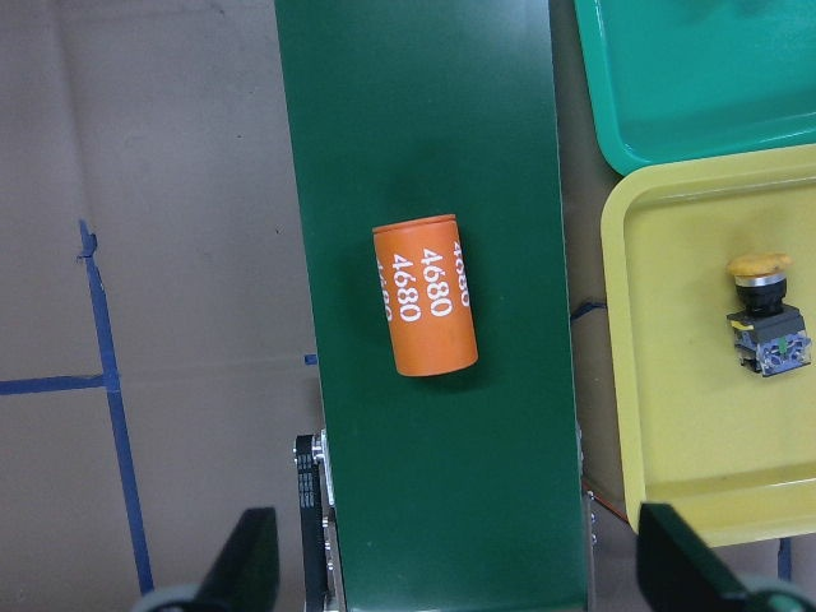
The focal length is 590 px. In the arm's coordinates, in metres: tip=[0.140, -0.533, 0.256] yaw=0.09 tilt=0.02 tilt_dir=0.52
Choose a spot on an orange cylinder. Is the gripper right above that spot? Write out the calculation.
Orange cylinder: at (421, 262)
Going straight down, the gripper lands at: (427, 379)
Gap right in the image ~ -0.004 m
Gap up in the image ~ 0.070 m
Image right, in the arm's axes = (cos(yaw), sin(yaw)) = (cos(0.09), sin(0.09)) = (0.996, 0.090)
Image up, in the arm's axes = (-sin(yaw), cos(yaw)) = (-0.090, 0.996)
Move = gap right * image right + gap up * image up = -0.004 * (0.996, 0.090) + 0.070 * (-0.090, 0.996) = (-0.010, 0.069) m
Target = tip + move = (0.140, -0.533) + (-0.010, 0.069) = (0.130, -0.464) m
Distance to move = sqrt((-0.010)**2 + 0.069**2) = 0.070 m
Lined up (within 0.02 m)? 0.070 >= 0.02, so no
